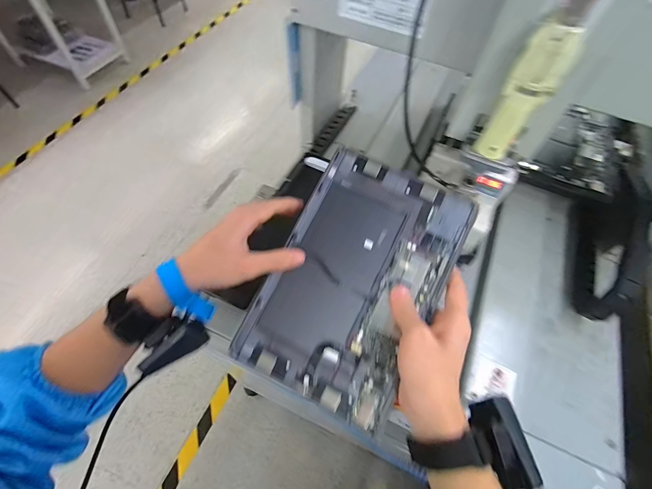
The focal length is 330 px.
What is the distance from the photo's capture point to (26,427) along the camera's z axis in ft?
0.87

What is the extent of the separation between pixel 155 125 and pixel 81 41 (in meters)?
0.62

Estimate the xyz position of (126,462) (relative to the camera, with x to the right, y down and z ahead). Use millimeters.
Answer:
(-551, 602, 905)

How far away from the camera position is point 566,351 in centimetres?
49.7

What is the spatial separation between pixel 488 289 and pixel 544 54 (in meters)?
0.34

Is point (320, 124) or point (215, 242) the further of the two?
point (320, 124)

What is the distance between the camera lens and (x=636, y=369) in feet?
1.56

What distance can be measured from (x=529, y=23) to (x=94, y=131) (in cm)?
182.4

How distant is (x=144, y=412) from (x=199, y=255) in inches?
35.45

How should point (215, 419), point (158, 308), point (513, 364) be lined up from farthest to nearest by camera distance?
1. point (215, 419)
2. point (513, 364)
3. point (158, 308)

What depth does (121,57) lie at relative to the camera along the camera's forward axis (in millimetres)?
1766

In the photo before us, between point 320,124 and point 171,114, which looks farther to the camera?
point 171,114

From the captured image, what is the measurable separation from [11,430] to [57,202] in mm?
1523

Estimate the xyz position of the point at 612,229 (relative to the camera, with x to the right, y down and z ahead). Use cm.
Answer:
(50.6, -2.6, 57.9)

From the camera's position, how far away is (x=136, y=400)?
3.186 ft

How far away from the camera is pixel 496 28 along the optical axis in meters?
0.33

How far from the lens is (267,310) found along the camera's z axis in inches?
13.41

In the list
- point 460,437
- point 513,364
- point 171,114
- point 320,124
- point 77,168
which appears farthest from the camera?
point 171,114

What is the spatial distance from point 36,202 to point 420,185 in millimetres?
1680

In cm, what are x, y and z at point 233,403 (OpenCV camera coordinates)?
(-28.3, 48.9, 100.6)

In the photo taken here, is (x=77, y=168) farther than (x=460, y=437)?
Yes

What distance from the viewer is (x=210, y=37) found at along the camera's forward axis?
1.94m

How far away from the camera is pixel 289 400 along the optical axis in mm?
1023
